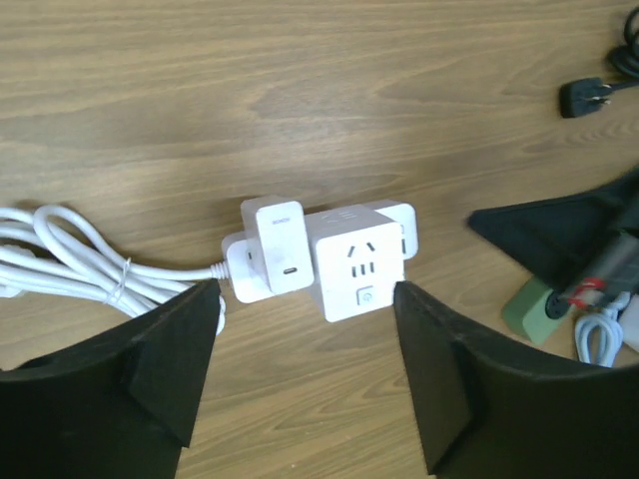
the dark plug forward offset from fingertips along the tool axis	274 mm.
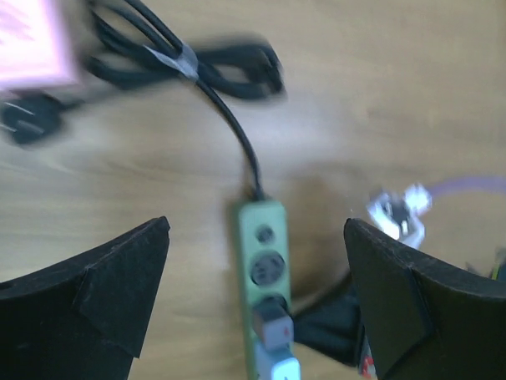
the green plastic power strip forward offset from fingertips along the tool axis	79 mm.
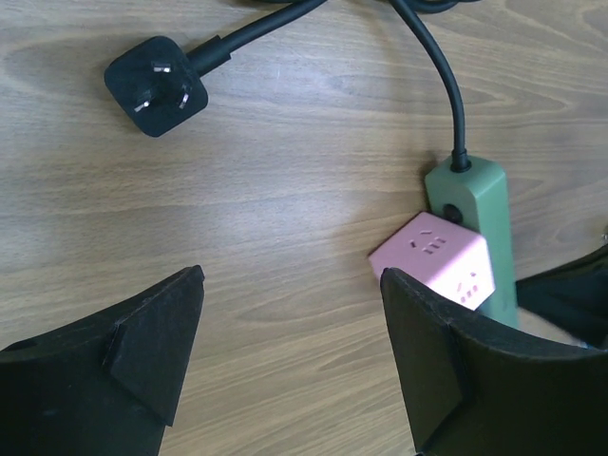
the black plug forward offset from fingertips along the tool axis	63 mm.
